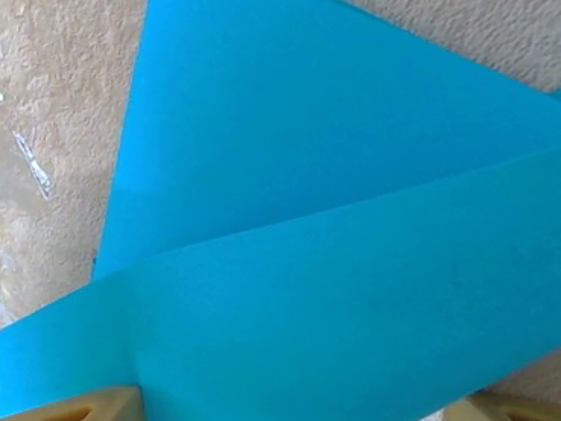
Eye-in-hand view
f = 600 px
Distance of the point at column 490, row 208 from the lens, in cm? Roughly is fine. 6 cm
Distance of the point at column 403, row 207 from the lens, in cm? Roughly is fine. 7 cm
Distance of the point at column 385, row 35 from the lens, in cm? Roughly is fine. 7 cm
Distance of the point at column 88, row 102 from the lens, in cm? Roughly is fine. 9 cm
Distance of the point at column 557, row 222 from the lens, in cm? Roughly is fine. 6 cm
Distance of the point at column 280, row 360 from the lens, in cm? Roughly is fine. 8 cm
